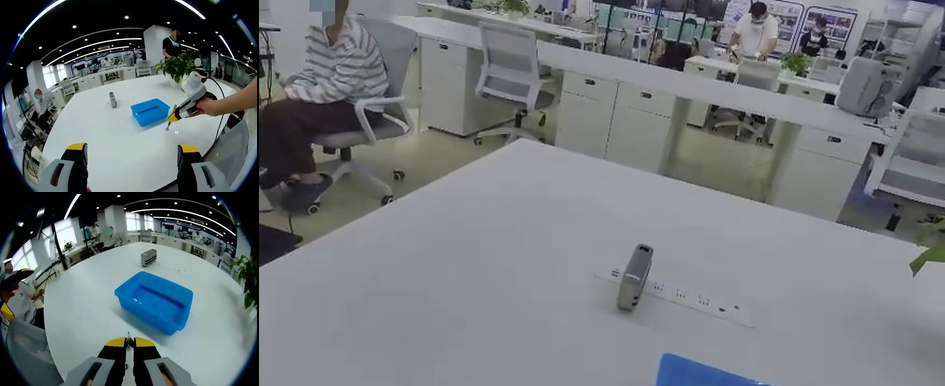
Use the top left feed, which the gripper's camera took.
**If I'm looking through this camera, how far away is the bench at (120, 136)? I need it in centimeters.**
33.7 cm

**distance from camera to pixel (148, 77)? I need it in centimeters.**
113.7 cm

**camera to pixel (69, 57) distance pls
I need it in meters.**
3.988 m

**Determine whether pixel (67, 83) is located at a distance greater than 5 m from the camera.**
no

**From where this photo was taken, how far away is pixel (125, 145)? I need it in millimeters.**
295 mm

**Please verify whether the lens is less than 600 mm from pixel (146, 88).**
no

